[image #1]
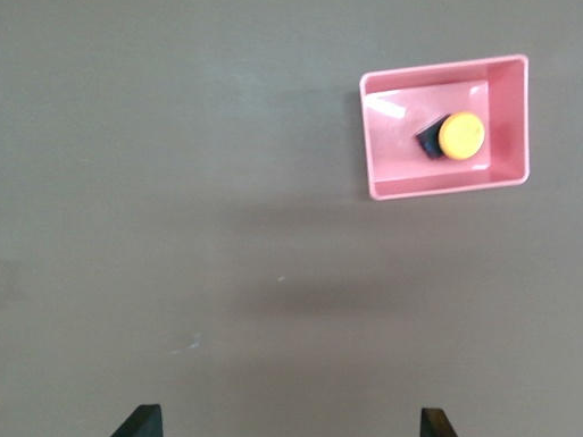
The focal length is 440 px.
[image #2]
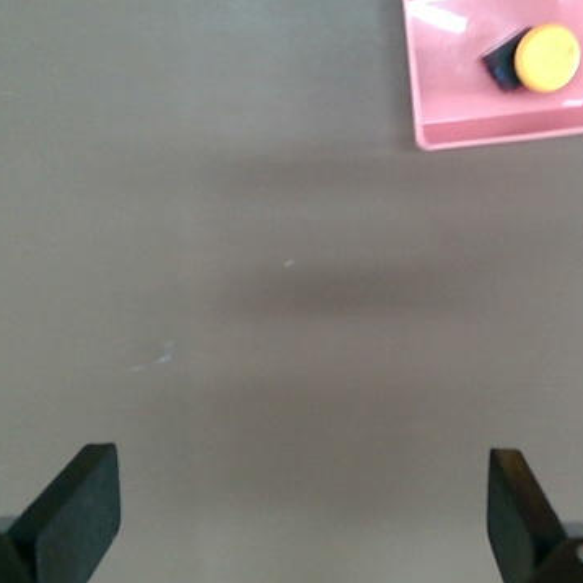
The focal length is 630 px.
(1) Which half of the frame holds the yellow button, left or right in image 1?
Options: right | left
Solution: right
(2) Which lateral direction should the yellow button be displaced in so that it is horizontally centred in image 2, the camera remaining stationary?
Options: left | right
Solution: left
